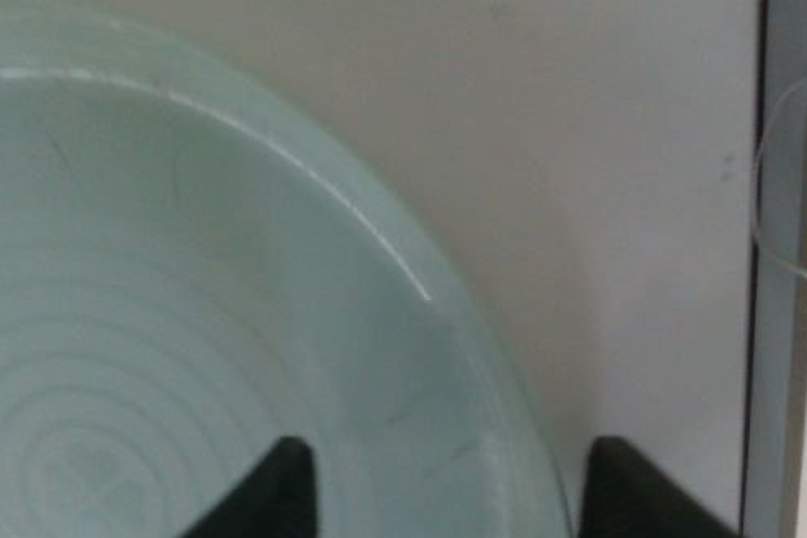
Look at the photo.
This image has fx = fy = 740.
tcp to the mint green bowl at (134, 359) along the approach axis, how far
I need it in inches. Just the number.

1.7

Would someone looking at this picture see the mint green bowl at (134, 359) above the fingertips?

yes

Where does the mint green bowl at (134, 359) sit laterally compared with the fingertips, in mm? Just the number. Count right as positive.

-66

